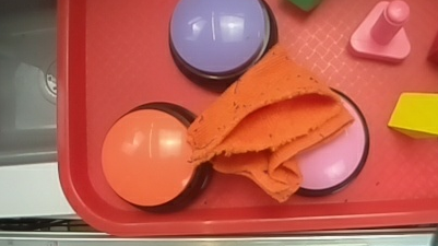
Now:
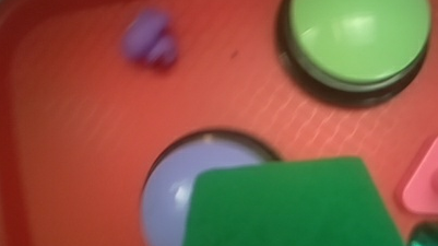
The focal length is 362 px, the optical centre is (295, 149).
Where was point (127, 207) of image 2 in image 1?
[158, 35]
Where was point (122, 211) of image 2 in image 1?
[155, 38]
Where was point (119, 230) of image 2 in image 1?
[151, 50]
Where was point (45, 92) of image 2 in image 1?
out of view
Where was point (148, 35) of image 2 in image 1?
out of view
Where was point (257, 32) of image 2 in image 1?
out of view
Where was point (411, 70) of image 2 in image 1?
out of view
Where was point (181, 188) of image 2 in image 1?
[200, 8]
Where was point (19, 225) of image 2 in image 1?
[80, 40]
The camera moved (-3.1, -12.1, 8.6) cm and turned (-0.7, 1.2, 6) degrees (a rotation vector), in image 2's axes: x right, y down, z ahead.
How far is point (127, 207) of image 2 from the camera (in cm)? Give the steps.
In image 1: (158, 35)
Lens distortion: small
With the camera's turn undone = (158, 35) rotated by (0.7, -1.2, -6) degrees = (137, 45)
Disparity in y = 45 - 207 = -162 px
Pixels from centre = 45 - 149 = -104 px
Depth = (focal length * move down - pixels from centre * move ahead) / disparity = (362 * (-12.1) - (-104) * 8.6) / (-162) = (-4380.2 - (-894.4)) / (-162) = -3485.8 / (-162) = 21.5 cm
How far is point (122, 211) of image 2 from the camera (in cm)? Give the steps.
In image 1: (155, 38)
Lens distortion: small
With the camera's turn undone = (155, 38) rotated by (0.7, -1.2, -6) degrees = (134, 48)
Disparity in y = 48 - 211 = -163 px
Pixels from centre = 48 - 149 = -101 px
Depth = (focal length * move down - pixels from centre * move ahead) / disparity = (362 * (-12.1) - (-101) * 8.6) / (-163) = (-4380.2 - (-868.6)) / (-163) = -3511.6 / (-163) = 21.5 cm
